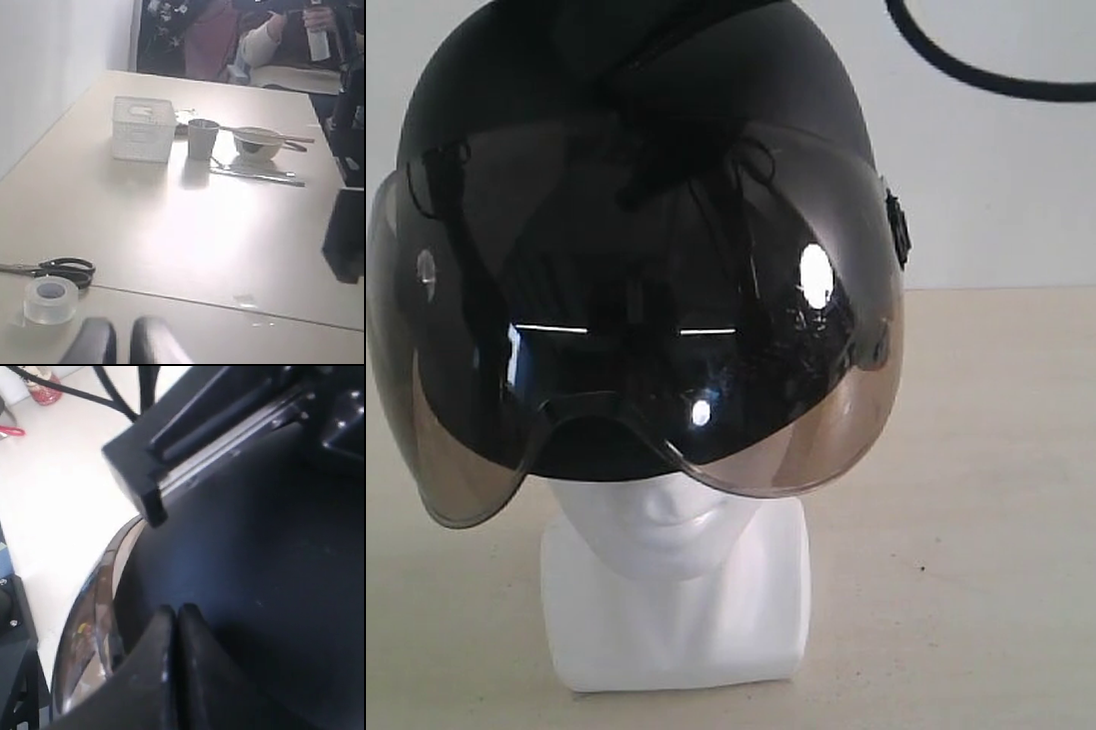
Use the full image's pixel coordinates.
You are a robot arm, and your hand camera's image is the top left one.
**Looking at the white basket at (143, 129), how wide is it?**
about 0.12 meters

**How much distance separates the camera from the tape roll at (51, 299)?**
about 0.78 meters

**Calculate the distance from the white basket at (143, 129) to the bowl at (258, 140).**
about 0.25 meters

